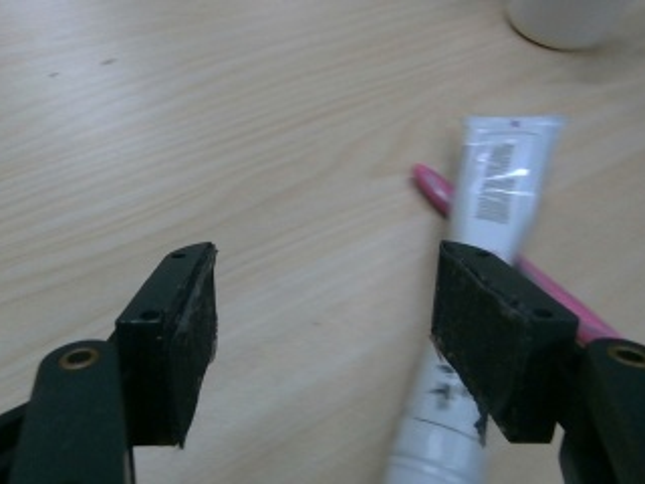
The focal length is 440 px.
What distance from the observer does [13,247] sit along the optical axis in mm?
180

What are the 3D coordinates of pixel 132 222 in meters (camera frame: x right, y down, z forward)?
(-0.087, -0.009, 0.195)

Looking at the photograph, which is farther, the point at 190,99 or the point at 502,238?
the point at 190,99

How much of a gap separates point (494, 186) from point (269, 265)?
0.109m

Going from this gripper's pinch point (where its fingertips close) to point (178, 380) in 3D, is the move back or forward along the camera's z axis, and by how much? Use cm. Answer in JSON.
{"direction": "back", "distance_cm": 4.3}

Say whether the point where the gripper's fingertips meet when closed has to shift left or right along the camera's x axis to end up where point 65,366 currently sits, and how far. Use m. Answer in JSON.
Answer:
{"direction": "left", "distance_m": 0.040}

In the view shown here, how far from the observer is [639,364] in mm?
66

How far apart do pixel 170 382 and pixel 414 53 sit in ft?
0.939

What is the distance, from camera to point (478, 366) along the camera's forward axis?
86 millimetres

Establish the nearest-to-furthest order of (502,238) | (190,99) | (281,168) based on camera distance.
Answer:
(502,238), (281,168), (190,99)

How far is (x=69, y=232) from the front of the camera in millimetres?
188

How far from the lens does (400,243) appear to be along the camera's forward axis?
208 millimetres

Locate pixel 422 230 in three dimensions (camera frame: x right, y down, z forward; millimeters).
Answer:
(47, -5, 214)

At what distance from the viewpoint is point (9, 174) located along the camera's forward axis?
201 mm

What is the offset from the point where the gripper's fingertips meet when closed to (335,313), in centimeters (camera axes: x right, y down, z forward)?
(0.4, 2.2, 7.0)

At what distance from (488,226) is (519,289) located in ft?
0.387

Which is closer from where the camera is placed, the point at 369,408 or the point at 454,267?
the point at 454,267

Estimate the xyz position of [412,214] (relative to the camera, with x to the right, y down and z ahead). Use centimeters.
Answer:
(4.4, -1.3, 21.9)

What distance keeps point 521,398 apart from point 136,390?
2.49 inches

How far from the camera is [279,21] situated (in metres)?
0.301

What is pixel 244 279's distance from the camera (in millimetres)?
187

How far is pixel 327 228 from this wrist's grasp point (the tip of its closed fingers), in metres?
0.094

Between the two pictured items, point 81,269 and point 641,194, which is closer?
point 81,269

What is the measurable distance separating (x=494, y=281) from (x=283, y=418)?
103 millimetres

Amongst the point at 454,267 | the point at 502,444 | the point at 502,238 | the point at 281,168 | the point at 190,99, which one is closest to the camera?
the point at 454,267

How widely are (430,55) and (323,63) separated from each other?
75mm

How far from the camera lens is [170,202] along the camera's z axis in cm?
20.4
